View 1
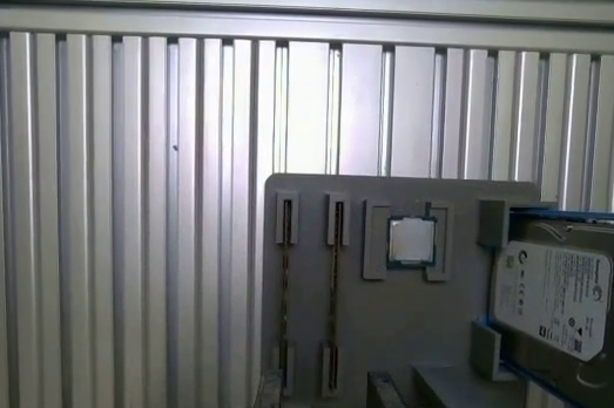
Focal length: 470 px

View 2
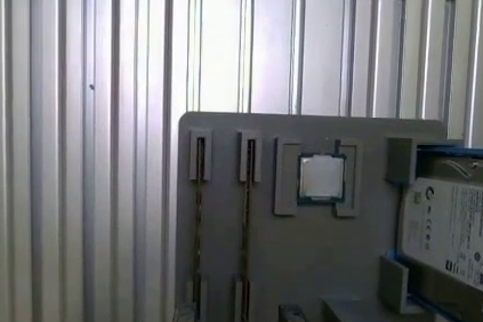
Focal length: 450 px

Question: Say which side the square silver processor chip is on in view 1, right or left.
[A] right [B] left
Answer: A

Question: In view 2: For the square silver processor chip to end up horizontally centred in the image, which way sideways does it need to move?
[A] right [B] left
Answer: B

